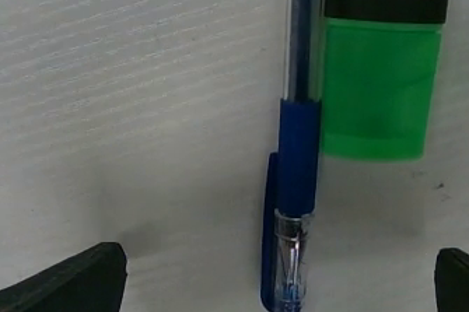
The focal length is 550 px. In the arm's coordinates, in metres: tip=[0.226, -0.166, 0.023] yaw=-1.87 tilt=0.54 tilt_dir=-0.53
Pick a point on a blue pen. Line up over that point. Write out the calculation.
Blue pen: pixel (291, 185)
Where the gripper would land: (276, 255)
Offset right in the image ≈ 0.004 m
Offset up in the image ≈ 0.021 m
Image right, in the arm's axes = (cos(yaw), sin(yaw)) = (cos(-1.87), sin(-1.87)) = (-0.295, -0.956)
Image up, in the arm's axes = (-sin(yaw), cos(yaw)) = (0.956, -0.295)
Move = offset right * image right + offset up * image up = 0.004 * (-0.295, -0.956) + 0.021 * (0.956, -0.295) = (0.019, -0.010) m
Goal = tip + move = (0.226, -0.166) + (0.019, -0.010) = (0.245, -0.176) m
Length of the move = sqrt(0.019^2 + (-0.010)^2) = 0.021 m
Lined up to begin with (within 0.02 m)? 0.021 >= 0.02, so no
